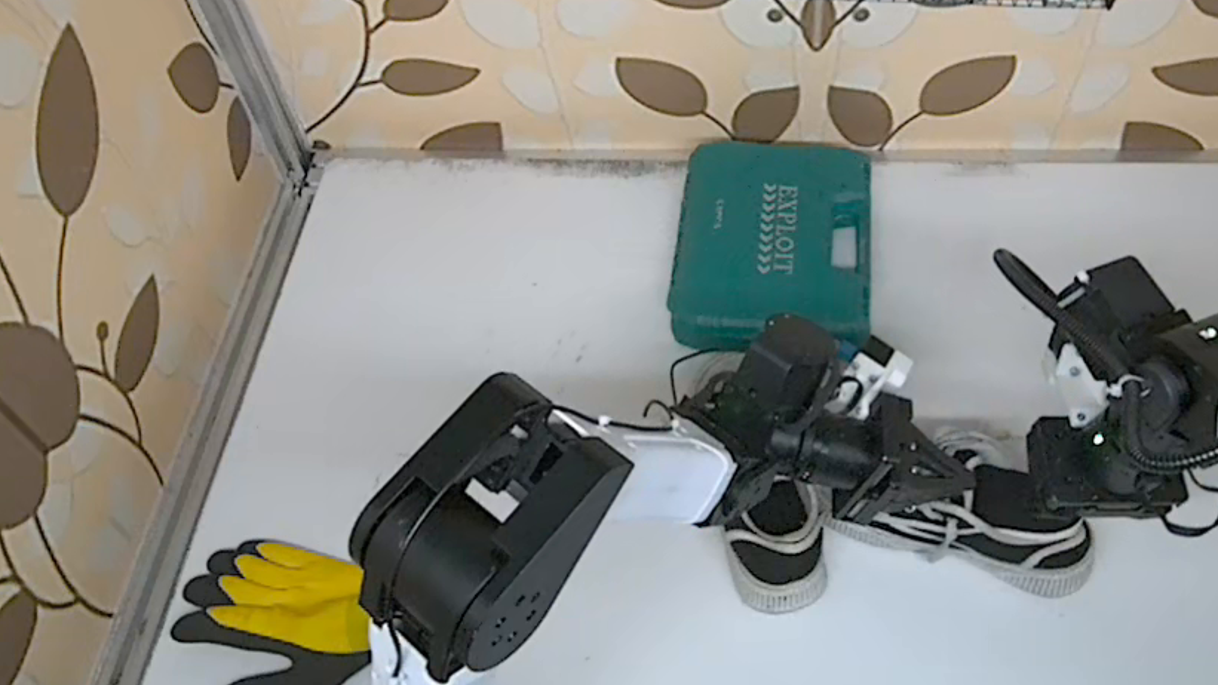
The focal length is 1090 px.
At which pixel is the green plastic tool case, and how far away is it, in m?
(770, 233), 1.092 m
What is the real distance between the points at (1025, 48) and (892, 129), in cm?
17.6
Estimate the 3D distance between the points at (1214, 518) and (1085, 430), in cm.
9.9
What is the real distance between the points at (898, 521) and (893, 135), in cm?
50.7
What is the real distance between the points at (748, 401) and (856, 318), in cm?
27.2
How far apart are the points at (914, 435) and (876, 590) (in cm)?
14.8
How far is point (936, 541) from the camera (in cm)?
87.8
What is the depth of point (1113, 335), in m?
0.681
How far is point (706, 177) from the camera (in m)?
1.166
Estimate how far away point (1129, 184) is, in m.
1.232
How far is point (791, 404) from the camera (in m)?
0.794
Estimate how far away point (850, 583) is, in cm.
92.0
